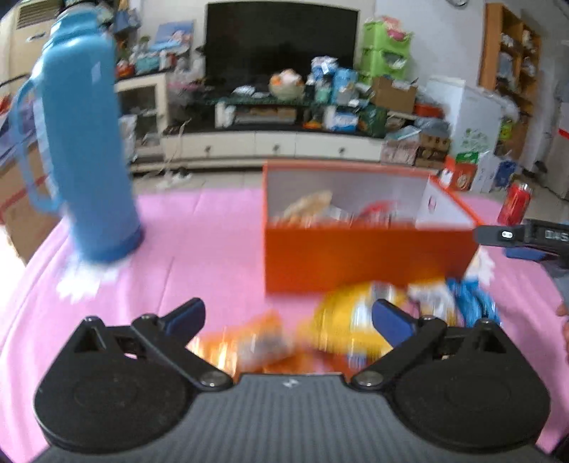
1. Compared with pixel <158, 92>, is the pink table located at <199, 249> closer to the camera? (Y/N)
Y
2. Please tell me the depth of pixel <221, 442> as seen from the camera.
Measured from the camera, pixel <221, 442> is 4.1 centimetres away.
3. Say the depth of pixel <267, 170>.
The distance between the lens and pixel <267, 170> is 37.4 centimetres.
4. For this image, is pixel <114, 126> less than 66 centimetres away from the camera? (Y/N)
Y
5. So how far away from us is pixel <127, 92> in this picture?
Along the camera's viewing axis, pixel <127, 92> is 128.0 centimetres out.
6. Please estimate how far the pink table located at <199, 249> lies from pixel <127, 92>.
The estimated distance from pixel <127, 92> to the pink table located at <199, 249> is 162.4 centimetres.
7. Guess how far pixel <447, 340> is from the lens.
Pixel <447, 340> lies at roughly 8.3 centimetres from the camera.
